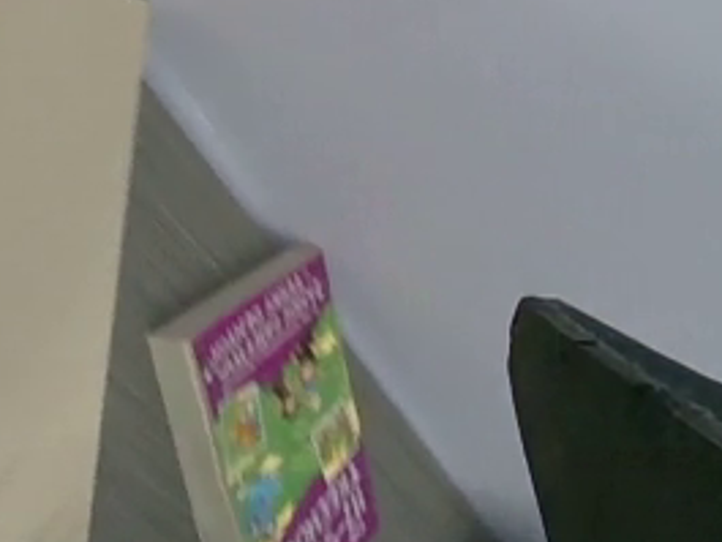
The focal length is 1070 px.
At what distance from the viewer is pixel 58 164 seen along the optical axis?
493 millimetres

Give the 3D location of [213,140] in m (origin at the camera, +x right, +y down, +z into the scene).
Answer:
(-0.083, -0.074, 0.595)

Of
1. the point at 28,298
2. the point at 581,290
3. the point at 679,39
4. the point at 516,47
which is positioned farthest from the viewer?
the point at 581,290

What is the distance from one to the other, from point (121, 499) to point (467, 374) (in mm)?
245

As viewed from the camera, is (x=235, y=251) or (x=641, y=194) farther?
(x=235, y=251)

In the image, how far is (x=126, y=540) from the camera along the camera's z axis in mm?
565

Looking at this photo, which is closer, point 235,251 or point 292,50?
point 292,50

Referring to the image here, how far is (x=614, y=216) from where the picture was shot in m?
0.522

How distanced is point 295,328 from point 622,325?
7.09 inches

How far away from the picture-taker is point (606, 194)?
1.678ft

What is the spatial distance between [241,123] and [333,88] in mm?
75

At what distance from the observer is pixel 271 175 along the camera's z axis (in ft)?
1.993

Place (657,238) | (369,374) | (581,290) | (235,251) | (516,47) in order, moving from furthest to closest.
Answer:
(369,374) > (235,251) > (581,290) > (657,238) > (516,47)

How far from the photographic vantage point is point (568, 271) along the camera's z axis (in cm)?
57.0

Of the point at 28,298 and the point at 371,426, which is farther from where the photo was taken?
the point at 371,426

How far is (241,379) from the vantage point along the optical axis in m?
0.593

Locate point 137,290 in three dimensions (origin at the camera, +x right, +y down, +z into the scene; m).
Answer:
(-0.119, 0.010, 0.562)

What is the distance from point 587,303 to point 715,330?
0.063 m

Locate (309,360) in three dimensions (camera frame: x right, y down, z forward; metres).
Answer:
(-0.032, 0.053, 0.645)

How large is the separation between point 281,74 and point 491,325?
0.206 m

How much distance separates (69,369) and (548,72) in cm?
25.9

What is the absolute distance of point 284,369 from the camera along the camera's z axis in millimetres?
625

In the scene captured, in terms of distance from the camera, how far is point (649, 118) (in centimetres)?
46.0
